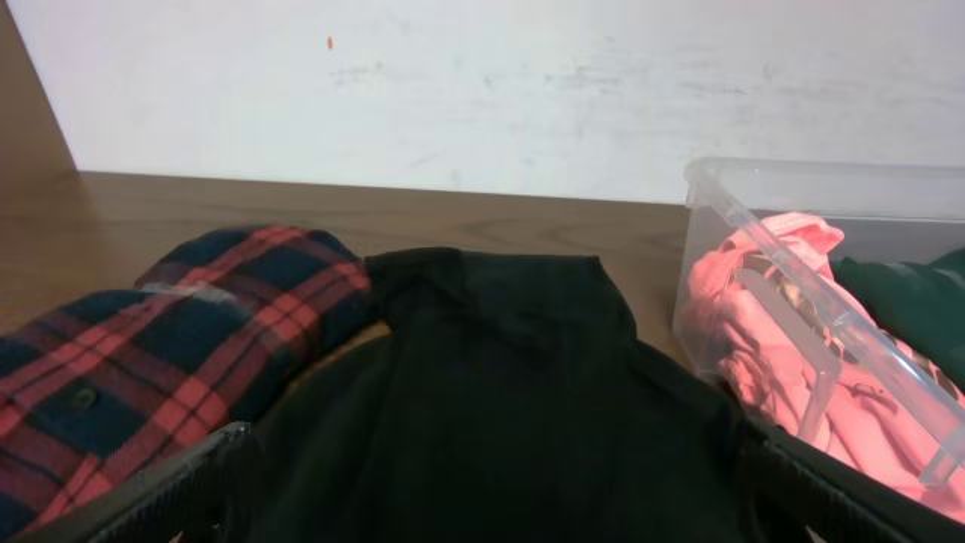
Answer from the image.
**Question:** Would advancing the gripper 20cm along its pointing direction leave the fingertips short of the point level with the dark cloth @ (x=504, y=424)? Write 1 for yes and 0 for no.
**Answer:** 0

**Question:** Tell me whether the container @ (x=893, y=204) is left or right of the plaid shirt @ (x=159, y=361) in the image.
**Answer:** right

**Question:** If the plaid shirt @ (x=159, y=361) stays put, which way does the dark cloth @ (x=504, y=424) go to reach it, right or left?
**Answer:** left

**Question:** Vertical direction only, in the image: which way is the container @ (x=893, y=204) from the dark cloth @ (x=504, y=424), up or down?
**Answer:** up

